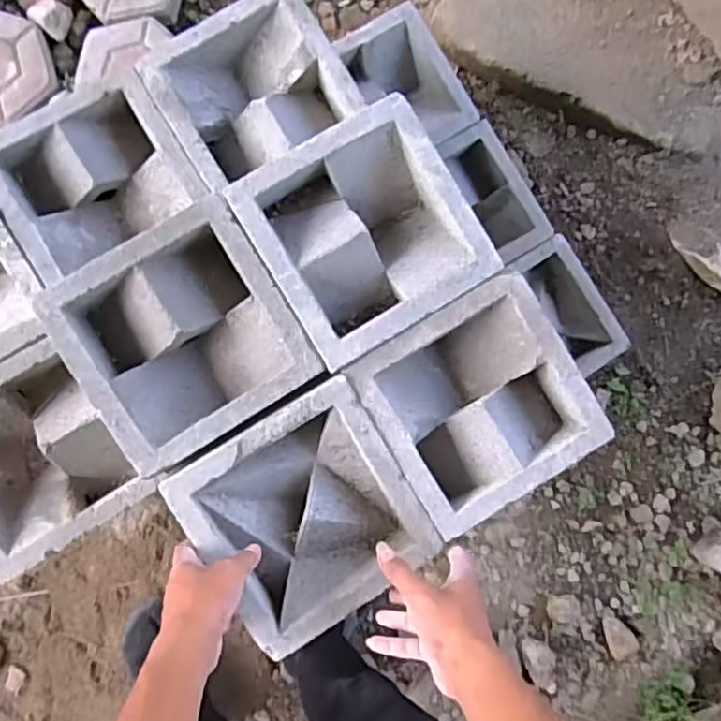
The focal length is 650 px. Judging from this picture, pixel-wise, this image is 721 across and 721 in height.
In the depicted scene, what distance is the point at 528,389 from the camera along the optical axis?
2.249 ft

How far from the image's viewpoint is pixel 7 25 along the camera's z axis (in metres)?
1.16

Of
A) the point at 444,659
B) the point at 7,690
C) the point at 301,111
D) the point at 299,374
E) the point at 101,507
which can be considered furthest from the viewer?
the point at 7,690

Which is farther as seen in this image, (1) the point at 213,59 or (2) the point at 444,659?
(1) the point at 213,59

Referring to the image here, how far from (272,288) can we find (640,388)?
88.7cm

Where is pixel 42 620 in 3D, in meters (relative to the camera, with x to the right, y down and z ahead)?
(-0.567, 0.464, 1.160)

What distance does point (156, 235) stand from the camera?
0.60 meters

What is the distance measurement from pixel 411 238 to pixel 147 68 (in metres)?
0.35

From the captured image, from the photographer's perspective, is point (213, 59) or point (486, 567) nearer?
point (213, 59)

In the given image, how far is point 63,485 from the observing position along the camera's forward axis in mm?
708

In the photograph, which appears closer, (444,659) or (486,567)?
(444,659)

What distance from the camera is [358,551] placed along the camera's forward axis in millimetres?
661

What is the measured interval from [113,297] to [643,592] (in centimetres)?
107.5

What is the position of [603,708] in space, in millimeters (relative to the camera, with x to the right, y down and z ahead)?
(430, 616, 1151)

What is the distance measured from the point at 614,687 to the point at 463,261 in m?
0.93

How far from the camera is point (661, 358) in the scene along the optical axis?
48.75 inches

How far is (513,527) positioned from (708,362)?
49.0 cm

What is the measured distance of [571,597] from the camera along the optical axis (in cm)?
121.0

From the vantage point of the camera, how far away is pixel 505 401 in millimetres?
656

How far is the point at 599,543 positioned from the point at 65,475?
3.121ft

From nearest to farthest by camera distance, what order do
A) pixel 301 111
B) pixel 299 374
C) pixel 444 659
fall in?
1. pixel 444 659
2. pixel 299 374
3. pixel 301 111

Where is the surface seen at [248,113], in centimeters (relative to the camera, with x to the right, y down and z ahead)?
(-12.7, -28.0, 73.7)

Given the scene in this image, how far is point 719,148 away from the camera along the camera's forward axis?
117.2cm
